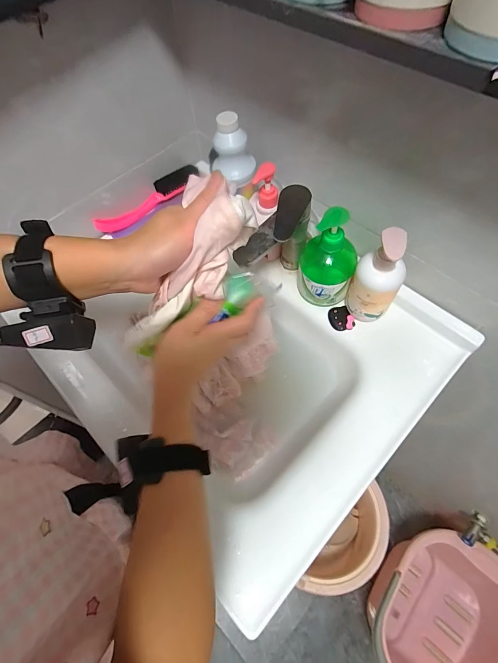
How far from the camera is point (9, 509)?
215 millimetres

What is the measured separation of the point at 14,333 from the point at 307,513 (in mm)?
360

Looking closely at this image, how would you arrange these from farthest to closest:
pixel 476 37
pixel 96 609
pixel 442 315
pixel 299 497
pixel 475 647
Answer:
pixel 475 647, pixel 442 315, pixel 299 497, pixel 96 609, pixel 476 37

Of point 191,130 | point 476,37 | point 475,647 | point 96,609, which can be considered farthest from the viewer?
point 475,647

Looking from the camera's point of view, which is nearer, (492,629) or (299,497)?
(299,497)

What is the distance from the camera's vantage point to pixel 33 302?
273 mm

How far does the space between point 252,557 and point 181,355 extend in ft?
0.821

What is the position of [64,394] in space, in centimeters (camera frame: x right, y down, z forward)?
(-25.7, 8.7, 45.8)

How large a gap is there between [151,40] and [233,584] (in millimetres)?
700

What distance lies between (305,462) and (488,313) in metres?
0.312

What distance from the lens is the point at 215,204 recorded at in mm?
264

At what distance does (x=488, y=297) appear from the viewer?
0.436 m

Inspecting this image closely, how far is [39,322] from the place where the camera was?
0.272 metres

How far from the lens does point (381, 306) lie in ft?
1.519

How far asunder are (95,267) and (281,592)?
0.376 metres

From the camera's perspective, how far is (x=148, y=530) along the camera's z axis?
0.249 metres

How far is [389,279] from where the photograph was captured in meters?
0.421

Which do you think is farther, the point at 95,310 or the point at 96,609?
the point at 95,310

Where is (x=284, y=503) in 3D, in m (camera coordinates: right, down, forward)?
(0.044, 0.210, 0.401)

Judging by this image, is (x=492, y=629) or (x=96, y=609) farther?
(x=492, y=629)

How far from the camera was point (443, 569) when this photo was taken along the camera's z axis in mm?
1024

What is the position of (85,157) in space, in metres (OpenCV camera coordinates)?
(-0.260, -0.278, 0.526)

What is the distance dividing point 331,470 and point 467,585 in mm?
1013
